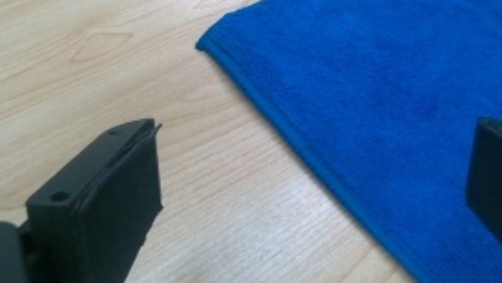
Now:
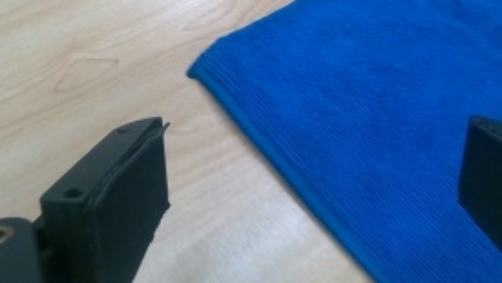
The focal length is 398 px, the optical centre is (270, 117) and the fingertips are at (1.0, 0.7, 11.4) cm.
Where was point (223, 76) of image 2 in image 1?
[230, 47]
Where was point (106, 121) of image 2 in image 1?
[119, 88]
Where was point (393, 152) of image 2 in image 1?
[394, 120]
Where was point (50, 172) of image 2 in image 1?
[66, 133]
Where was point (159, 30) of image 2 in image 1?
[171, 7]
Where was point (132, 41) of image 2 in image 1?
[145, 17]
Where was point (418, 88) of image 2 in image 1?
[422, 62]
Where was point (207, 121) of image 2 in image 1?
[214, 90]
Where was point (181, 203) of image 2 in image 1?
[188, 164]
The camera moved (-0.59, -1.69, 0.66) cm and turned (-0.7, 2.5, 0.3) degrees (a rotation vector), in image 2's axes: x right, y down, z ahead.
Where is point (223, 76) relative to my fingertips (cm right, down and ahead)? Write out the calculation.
In image 1: (230, 47)
Lens distortion: small
Without the rotation = (230, 47) rotated by (0.7, -2.5, -0.3) degrees = (212, 42)
Disparity in y = 42 - 76 = -34 px
Pixels from centre = 42 - 117 = -75 px
Depth = (focal length · move down - pixels from centre · move ahead) / disparity = (398 · (-1.69) - (-75) · 0.66) / (-34) = (-672.62 - (-49.5)) / (-34) = -623.12 / (-34) = 18.3 cm
Right of the camera = (x - centre x) · depth / focal length = (223 - 270) · 18.3 / 398 = -2.2 cm
Down from the camera = (y - centre y) · depth / focal length = (76 - 117) · 18.3 / 398 = -1.9 cm
From the fingertips = (right, down, depth) - fingertips = (-2.2, -1.9, 18.3) - (1.0, 0.7, 11.4) = (-3.2, -2.6, 6.9) cm
Between the fingers? no
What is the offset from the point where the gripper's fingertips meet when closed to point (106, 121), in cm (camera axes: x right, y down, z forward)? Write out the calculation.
In image 1: (119, 88)
Lens distortion: small
Without the rotation = (119, 88) rotated by (0.7, -2.5, -0.3) degrees = (98, 83)
Disparity in y = 83 - 121 = -38 px
Pixels from centre = 83 - 117 = -34 px
Depth = (focal length · move down - pixels from centre · move ahead) / disparity = (398 · (-1.69) - (-34) · 0.66) / (-38) = (-672.62 - (-22.44)) / (-38) = -650.18 / (-38) = 17.1 cm
Right of the camera = (x - centre x) · depth / focal length = (106 - 270) · 17.1 / 398 = -7.0 cm
Down from the camera = (y - centre y) · depth / focal length = (121 - 117) · 17.1 / 398 = 0.2 cm
From the fingertips = (right, down, depth) - fingertips = (-7.0, 0.2, 17.1) - (1.0, 0.7, 11.4) = (-8.0, -0.5, 5.7) cm
Between the fingers? no
